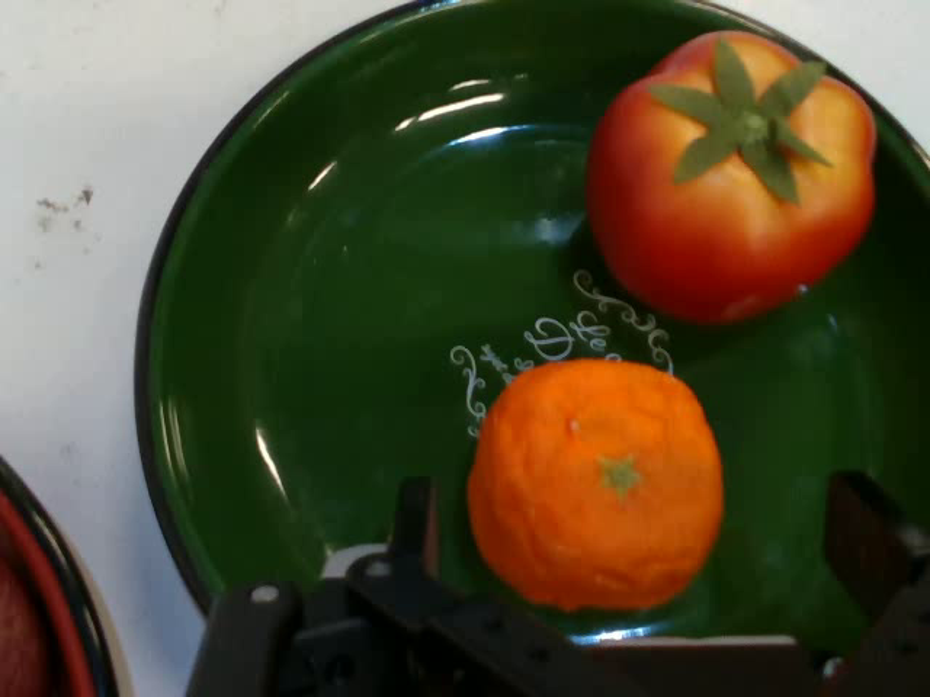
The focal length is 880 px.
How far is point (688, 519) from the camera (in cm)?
19.7
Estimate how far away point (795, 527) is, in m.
0.239
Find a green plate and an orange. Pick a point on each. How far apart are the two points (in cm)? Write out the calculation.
Green plate: at (334, 292), depth ≈ 26.3 cm
Orange: at (595, 482), depth ≈ 19.6 cm
Offset in the image plane ≈ 8.2 cm
Depth offset = 26.3 − 19.6 = 6.7 cm
Straight-line distance = √(offset in the image plane² + depth offset²) = √(8.2² + 6.7²) = 10.6 cm
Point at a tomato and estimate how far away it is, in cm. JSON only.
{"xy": [731, 170], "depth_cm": 20.9}
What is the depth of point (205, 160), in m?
0.245
